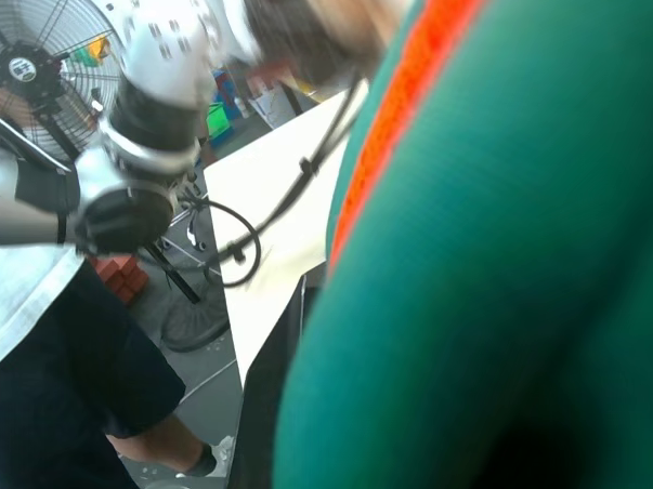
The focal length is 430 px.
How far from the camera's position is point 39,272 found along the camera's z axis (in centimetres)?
58.2

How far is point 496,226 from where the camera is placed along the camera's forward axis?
5.1 cm

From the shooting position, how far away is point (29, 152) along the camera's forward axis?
28.5 cm

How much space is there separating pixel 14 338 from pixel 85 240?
386mm

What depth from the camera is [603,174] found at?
1.93 inches

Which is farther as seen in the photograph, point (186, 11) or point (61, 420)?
point (61, 420)

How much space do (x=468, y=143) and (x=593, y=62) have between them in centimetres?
2.2

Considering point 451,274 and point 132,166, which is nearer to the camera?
point 451,274

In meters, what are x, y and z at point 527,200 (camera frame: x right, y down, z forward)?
(0.024, -0.005, 0.050)

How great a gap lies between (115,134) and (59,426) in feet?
1.699

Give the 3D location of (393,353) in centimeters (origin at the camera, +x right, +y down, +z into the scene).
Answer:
(0.8, 1.4, 5.4)

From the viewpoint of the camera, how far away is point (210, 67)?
24.5 cm

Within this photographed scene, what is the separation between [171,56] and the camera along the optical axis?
0.770 ft

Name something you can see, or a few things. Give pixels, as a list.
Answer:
- floor fan [33,70]

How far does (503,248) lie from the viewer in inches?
2.02

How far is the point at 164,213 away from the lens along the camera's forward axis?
0.294 m

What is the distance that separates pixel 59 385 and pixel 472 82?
0.707 meters

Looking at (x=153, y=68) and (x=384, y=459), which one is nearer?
(x=384, y=459)
